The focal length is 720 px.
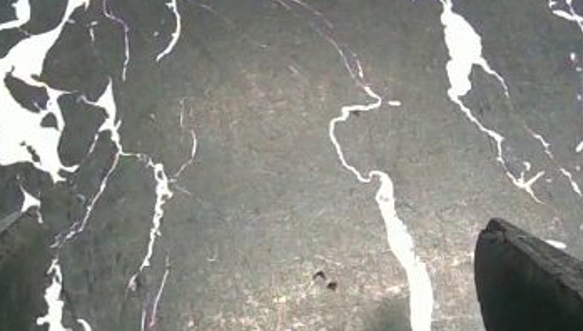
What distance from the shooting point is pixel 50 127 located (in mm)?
187

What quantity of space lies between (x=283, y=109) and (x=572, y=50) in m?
0.089

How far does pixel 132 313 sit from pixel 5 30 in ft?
0.281

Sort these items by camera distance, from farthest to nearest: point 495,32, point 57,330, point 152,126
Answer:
point 495,32 > point 152,126 > point 57,330

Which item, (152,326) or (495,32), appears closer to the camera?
(152,326)

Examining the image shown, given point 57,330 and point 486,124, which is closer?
point 57,330

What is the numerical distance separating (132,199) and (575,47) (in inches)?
5.33

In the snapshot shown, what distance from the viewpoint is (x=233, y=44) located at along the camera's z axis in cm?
20.2

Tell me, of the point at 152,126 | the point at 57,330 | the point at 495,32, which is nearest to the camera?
the point at 57,330

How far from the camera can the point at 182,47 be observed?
7.85 inches

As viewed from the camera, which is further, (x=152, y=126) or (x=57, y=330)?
(x=152, y=126)

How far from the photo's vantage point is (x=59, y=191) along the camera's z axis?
182 mm

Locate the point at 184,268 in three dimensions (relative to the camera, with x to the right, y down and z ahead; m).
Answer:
(-0.027, 0.025, 0.179)

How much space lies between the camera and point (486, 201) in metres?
0.195

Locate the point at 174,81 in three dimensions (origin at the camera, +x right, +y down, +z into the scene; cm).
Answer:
(-3.2, -2.3, 19.6)

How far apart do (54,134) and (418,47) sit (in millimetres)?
104

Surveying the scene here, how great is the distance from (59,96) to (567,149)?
0.459 feet

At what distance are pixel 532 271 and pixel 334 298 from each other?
6.8 cm

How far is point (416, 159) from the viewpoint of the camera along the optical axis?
19.6 centimetres

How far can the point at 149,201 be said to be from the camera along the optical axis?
18.4 cm

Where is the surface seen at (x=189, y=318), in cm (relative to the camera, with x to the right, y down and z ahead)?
(-2.5, 3.7, 17.5)

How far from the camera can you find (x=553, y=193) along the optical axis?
0.649 feet

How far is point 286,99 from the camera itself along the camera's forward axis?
198 mm
